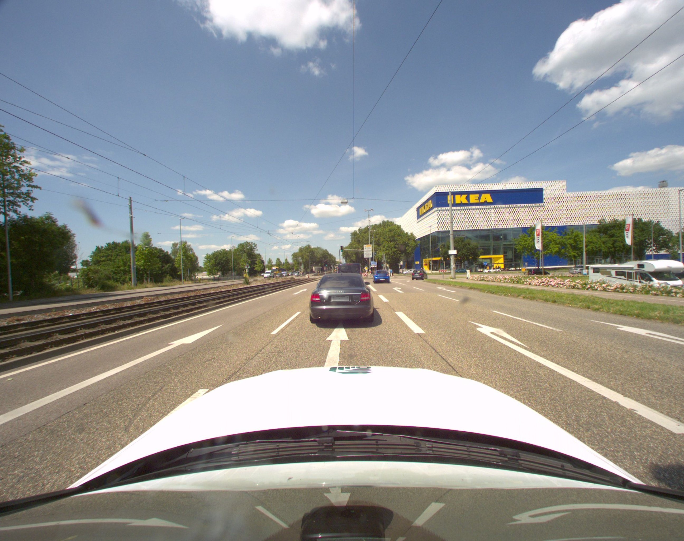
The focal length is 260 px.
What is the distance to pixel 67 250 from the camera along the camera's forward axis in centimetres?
2586

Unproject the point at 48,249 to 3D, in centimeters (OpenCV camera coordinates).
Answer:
(-2722, -172, 2335)

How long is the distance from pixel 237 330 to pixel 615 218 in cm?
11385

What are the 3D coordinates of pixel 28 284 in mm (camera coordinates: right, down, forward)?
(-27141, 1308, 21801)

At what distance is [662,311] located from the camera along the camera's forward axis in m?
7.22

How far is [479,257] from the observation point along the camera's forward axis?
3134 inches

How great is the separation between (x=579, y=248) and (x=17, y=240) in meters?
115

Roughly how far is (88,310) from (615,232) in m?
115

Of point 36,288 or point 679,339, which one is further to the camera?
point 36,288

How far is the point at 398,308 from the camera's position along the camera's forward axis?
9.59 metres

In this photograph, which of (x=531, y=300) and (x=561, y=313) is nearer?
(x=561, y=313)

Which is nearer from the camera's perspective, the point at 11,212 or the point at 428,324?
the point at 428,324

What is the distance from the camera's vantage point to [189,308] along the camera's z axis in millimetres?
12754

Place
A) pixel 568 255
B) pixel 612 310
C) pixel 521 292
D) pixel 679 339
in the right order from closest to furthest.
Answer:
1. pixel 679 339
2. pixel 612 310
3. pixel 521 292
4. pixel 568 255

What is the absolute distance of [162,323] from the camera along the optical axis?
751 cm

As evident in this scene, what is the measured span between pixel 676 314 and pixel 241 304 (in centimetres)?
1464

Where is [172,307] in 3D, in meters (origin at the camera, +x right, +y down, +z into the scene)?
(-8.25, 1.78, 12.12)

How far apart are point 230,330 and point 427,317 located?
5.70 meters

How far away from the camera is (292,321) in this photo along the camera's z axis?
7.58 metres

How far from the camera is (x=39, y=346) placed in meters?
5.72

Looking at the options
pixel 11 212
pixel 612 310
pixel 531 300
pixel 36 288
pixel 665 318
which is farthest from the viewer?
pixel 36 288

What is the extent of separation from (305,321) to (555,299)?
10453mm

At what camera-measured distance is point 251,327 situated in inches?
276
